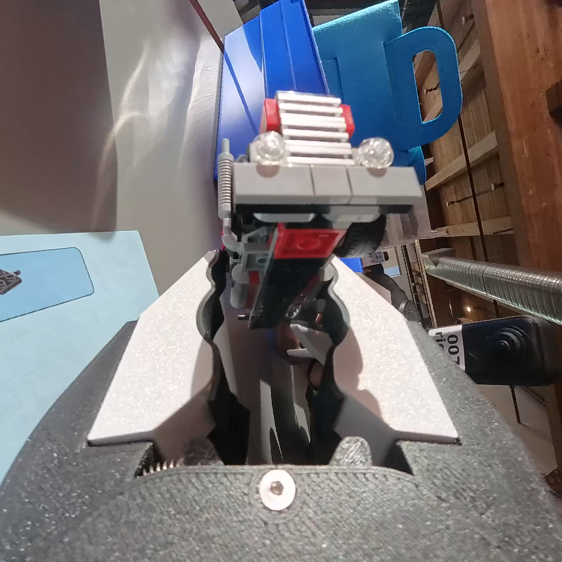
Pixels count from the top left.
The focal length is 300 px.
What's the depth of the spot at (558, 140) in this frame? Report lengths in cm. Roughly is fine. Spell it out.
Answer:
three hundred twenty-one centimetres
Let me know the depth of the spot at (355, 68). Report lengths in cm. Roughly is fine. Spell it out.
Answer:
fifty-five centimetres
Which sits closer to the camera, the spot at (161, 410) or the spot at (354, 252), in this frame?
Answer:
the spot at (161, 410)
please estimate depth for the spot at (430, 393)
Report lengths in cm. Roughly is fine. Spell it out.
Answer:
seven centimetres
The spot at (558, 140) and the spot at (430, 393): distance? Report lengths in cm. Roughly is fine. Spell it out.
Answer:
four hundred forty-six centimetres
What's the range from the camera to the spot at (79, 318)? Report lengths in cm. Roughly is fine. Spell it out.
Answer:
ten centimetres
